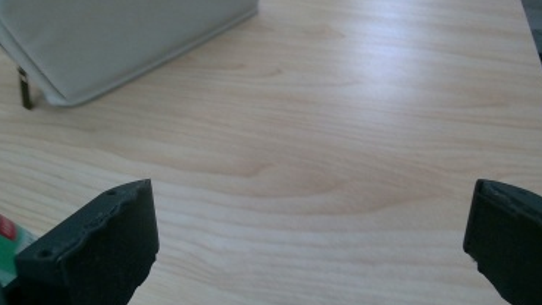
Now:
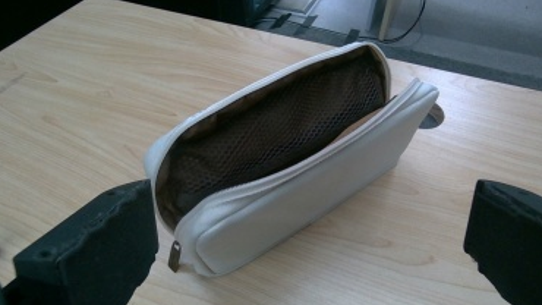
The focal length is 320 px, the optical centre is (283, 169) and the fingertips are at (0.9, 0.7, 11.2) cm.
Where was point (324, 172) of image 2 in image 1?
out of view
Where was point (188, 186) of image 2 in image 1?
out of view
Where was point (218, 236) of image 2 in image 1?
[20, 4]
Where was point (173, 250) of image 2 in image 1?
[22, 83]
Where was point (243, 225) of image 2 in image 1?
[55, 7]
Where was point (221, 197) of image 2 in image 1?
out of view
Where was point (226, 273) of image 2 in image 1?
[80, 102]
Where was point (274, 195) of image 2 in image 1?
out of view
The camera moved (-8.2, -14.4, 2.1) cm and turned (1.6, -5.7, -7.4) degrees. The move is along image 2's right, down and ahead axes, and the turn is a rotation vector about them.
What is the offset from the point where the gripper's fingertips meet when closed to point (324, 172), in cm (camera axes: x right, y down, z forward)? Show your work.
Same point in image 1: out of view, so can't triangulate
Depth by eye ≈ 19.8 cm
Right of the camera = (x - centre x) × depth / focal length = (324 - 283) × 19.8 / 320 = 2.5 cm
Down from the camera = (y - centre y) × depth / focal length = (172 - 169) × 19.8 / 320 = 0.2 cm
Offset = (right, down, depth) - fingertips = (2.5, 0.2, 19.8) - (0.9, 0.7, 11.2) = (1.6, -0.5, 8.6) cm
Is that point where the fingertips would close? no
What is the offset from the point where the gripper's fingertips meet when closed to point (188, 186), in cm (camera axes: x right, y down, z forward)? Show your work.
Same point in image 1: out of view, so can't triangulate
Depth by eye ≈ 20.0 cm
Right of the camera = (x - centre x) × depth / focal length = (188 - 283) × 20.0 / 320 = -5.9 cm
Down from the camera = (y - centre y) × depth / focal length = (186 - 169) × 20.0 / 320 = 1.1 cm
Offset = (right, down, depth) - fingertips = (-5.9, 1.1, 20.0) - (0.9, 0.7, 11.2) = (-6.8, 0.4, 8.8) cm
Is that point where the fingertips would close? no
